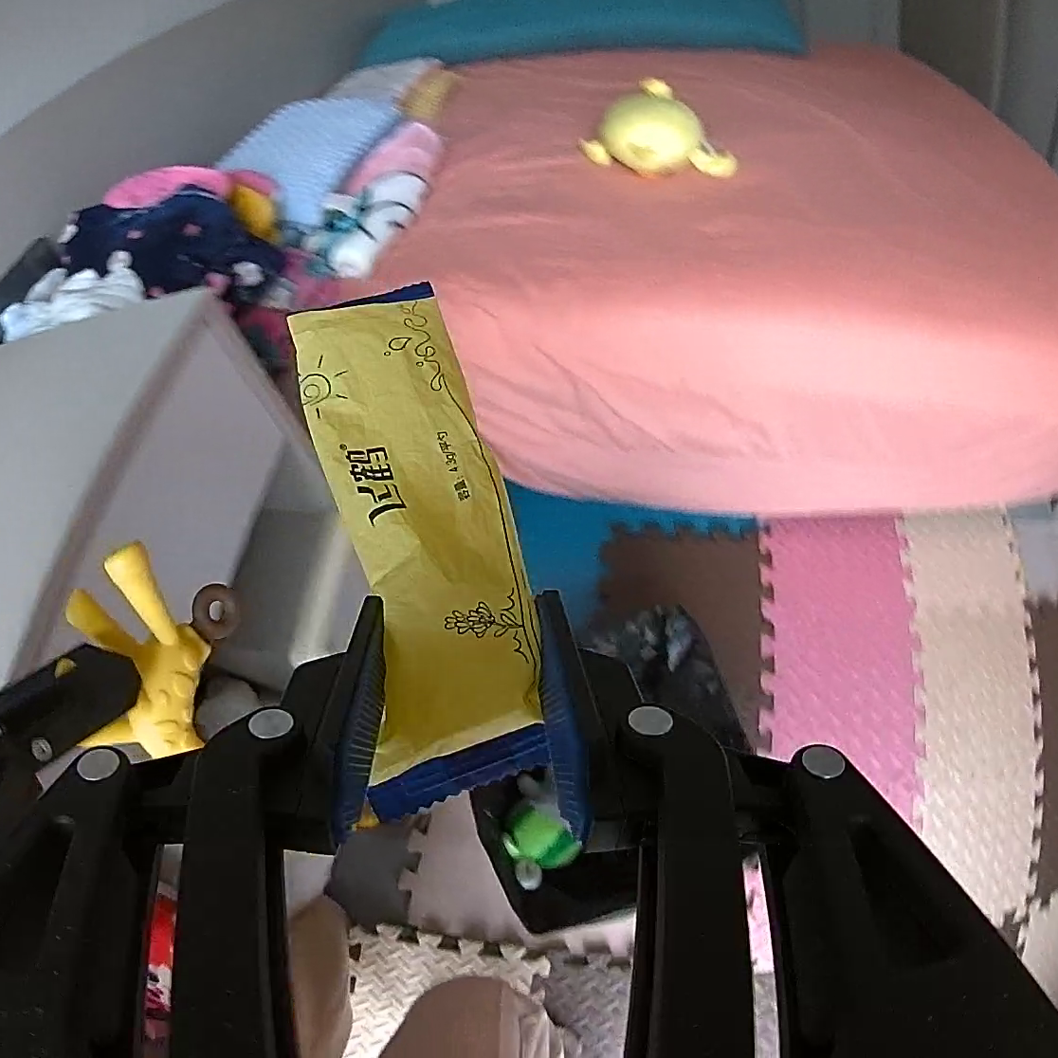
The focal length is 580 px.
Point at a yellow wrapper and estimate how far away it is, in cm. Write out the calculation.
Pixel: (411, 473)
Endpoints: (353, 543), (511, 514)
Apparent size = sqrt((511 - 353)^2 + (543 - 514)^2) = 161 px
True size ≈ 3.4 cm
Distance = focal length * true size / apparent size = 580 * 3.4 / 161 = 12.2 cm
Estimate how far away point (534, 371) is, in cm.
78.8
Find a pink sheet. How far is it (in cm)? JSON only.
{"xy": [896, 315], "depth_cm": 59.5}
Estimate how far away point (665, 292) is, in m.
0.696
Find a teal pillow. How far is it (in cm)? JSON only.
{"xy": [606, 10], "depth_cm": 124.2}
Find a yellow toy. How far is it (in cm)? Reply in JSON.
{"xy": [648, 131], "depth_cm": 79.6}
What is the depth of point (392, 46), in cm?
143.5
